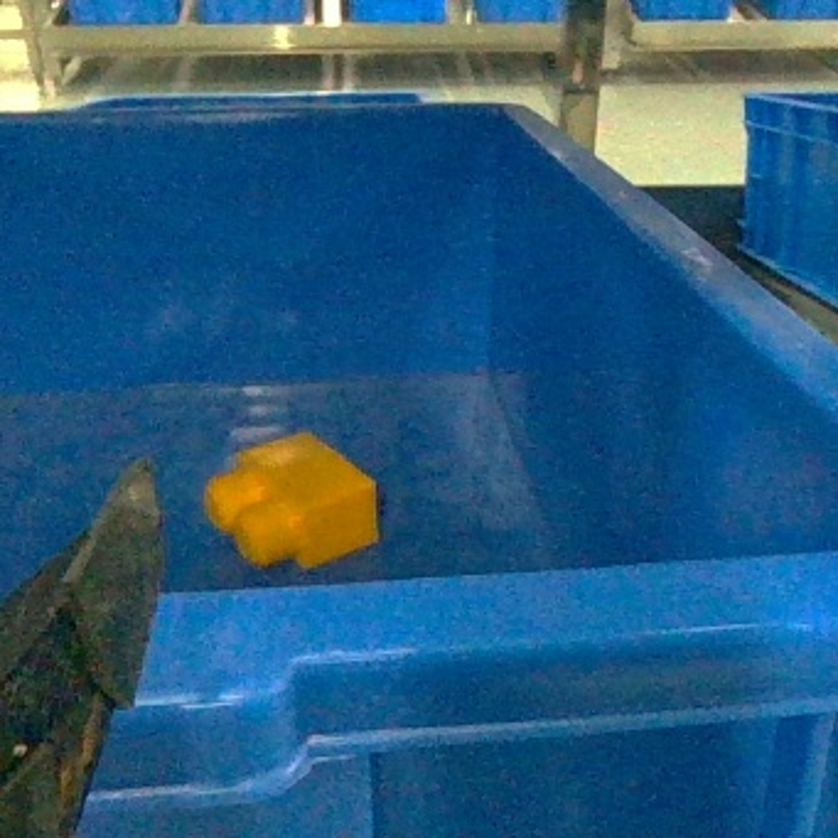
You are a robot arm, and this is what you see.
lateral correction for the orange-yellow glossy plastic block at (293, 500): left
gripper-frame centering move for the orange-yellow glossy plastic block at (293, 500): left: 0.082m; down: 0.205m
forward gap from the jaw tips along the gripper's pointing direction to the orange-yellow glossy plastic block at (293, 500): 0.249m
